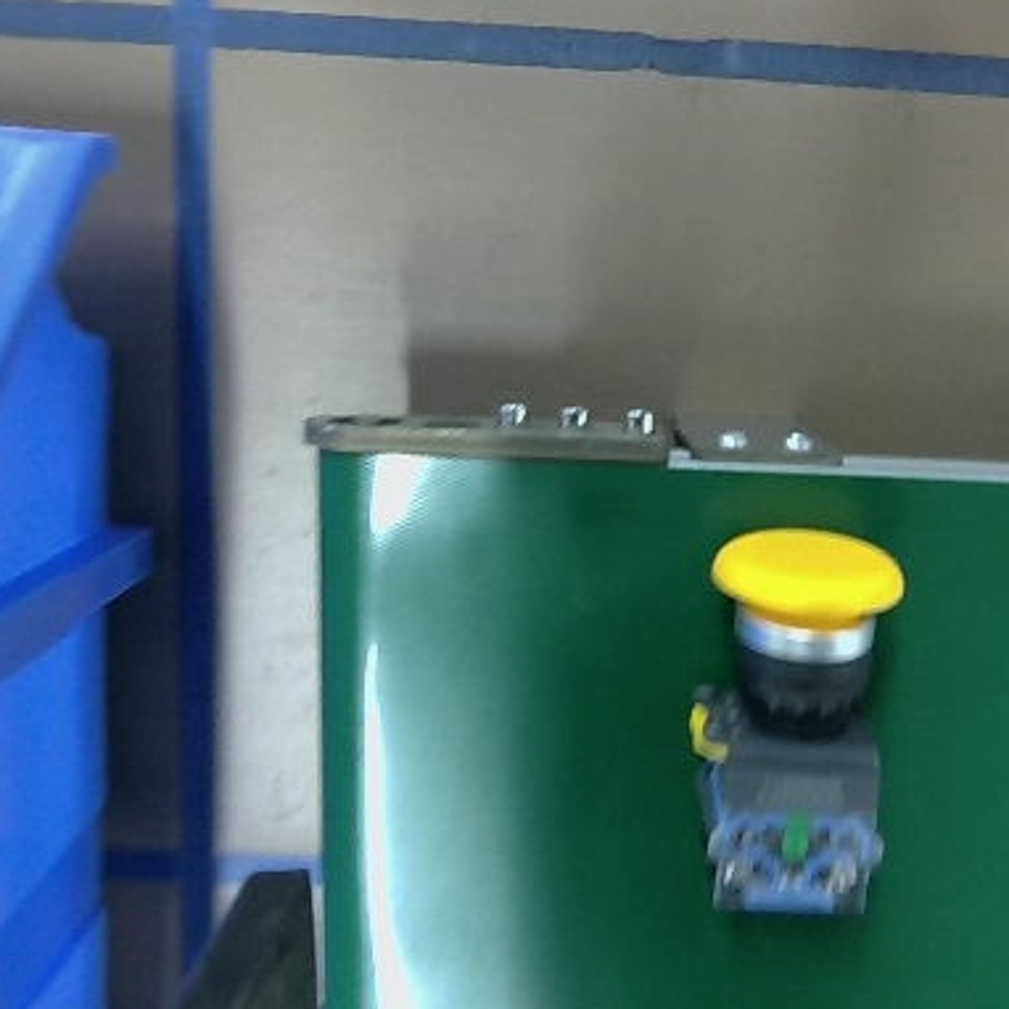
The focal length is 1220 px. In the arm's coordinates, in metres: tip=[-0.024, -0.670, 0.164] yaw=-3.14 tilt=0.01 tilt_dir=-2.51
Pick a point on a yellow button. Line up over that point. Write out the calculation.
Yellow button: pixel (812, 579)
Where the gripper would land: (657, 650)
Gap right in the image: about 0.033 m
Gap up in the image: about 0.018 m
Image right, in the arm's axes = (cos(yaw), sin(yaw)) = (cos(-3.14), sin(-3.14)) = (-1.000, -0.002)
Image up, in the arm's axes = (-sin(yaw), cos(yaw)) = (0.002, -1.000)
Move = gap right * image right + gap up * image up = 0.033 * (-1.000, -0.002) + 0.018 * (0.002, -1.000) = (-0.033, -0.018) m
Goal = tip + move = (-0.024, -0.670) + (-0.033, -0.018) = (-0.057, -0.688) m
Length of the move = sqrt((-0.033)^2 + (-0.018)^2) = 0.038 m
Lined up to begin with (within 0.02 m)? 0.038 >= 0.02, so no
